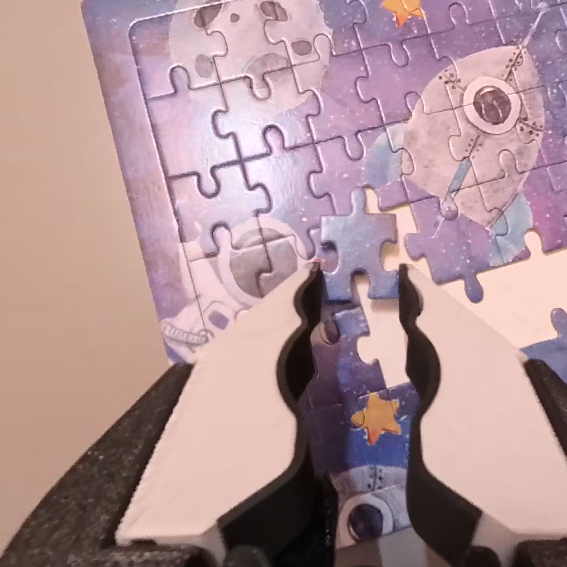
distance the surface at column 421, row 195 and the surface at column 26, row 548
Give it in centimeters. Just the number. 14.6
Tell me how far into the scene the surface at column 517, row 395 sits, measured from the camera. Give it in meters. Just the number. 0.077
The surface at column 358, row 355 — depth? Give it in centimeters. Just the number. 15.5
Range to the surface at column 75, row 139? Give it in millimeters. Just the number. 182
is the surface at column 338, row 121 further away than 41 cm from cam No.
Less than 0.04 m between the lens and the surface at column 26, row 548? No.
